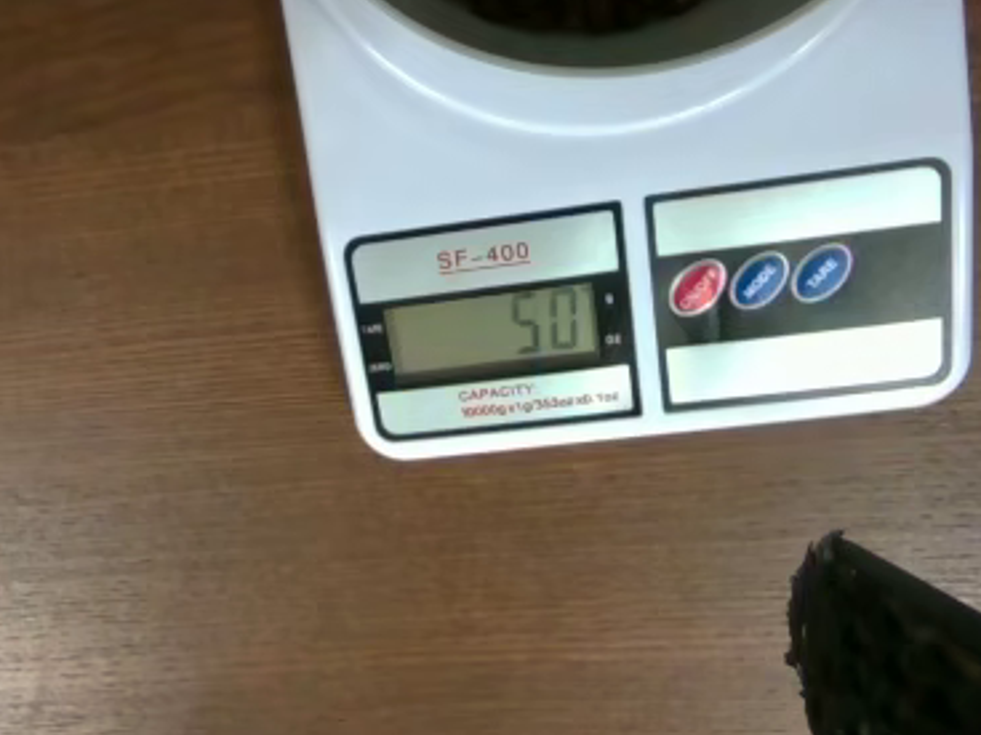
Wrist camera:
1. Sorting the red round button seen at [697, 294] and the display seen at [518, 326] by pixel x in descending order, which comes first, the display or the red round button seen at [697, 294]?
the red round button
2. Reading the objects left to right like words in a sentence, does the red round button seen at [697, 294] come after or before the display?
after
